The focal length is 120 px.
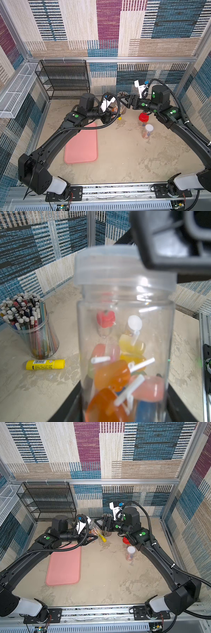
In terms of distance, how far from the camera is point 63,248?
1.929 feet

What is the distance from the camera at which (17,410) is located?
0.330 metres

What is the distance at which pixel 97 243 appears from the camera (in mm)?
693

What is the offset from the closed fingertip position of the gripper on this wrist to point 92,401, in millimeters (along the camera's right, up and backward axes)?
(-22, 7, 32)

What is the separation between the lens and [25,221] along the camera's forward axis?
16.72 inches

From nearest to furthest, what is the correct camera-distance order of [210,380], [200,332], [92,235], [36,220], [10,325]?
[10,325] < [210,380] < [36,220] < [200,332] < [92,235]

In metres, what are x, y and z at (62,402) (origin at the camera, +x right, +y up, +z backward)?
(-0.109, -0.211, -0.340)

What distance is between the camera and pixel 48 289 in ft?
2.029

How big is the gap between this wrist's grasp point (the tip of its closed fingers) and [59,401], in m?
0.321

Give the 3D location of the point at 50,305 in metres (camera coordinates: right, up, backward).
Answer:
(-0.226, 0.046, -0.549)

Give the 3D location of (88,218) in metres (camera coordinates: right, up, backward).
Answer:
(-0.083, 0.472, -0.621)

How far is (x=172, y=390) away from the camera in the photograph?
0.070 metres

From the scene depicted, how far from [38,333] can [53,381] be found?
144mm

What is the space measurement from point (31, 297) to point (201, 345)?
640 millimetres

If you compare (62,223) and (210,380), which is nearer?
(210,380)

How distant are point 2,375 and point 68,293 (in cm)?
35.8

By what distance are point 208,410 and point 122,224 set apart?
0.764 m

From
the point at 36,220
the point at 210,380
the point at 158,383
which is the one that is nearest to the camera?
the point at 158,383

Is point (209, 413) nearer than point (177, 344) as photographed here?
Yes

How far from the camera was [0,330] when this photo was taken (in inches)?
18.43

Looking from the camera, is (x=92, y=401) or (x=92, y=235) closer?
(x=92, y=401)

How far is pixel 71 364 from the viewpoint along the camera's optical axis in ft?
1.312

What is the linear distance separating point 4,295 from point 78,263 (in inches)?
20.67

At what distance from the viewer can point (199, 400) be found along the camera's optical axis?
342mm

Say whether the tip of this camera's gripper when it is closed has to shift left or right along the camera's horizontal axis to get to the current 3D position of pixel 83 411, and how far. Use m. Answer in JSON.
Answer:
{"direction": "left", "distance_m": 0.028}

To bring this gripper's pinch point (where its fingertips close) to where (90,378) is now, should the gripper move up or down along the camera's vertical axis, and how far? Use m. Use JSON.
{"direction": "up", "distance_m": 0.018}

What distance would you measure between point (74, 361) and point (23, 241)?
0.416 metres
